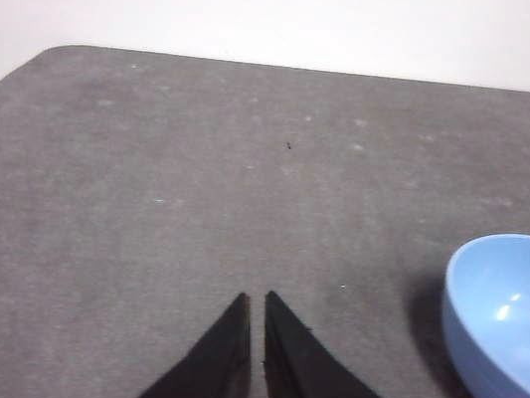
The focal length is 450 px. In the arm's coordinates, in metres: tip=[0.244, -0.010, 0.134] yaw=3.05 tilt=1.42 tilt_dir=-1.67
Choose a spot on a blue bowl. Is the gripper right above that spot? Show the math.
Blue bowl: pixel (512, 326)
Going straight down, the gripper lands: below the picture
Error right in the picture ~ 0.169 m
Error up in the picture ~ 0.116 m
Picture right, in the arm's axes = (cos(yaw), sin(yaw)) = (cos(3.05), sin(3.05)) = (-0.996, 0.091)
Picture up, in the arm's axes = (-sin(yaw), cos(yaw)) = (-0.091, -0.996)
Move = error right * picture right + error up * picture up = 0.169 * (-0.996, 0.091) + 0.116 * (-0.091, -0.996) = (-0.179, -0.100) m
Target = tip + move = (0.244, -0.010) + (-0.179, -0.100) = (0.065, -0.110) m
Length of the move = sqrt((-0.179)**2 + (-0.100)**2) = 0.205 m
Lined up (within 0.02 m)? 0.205 >= 0.02, so no
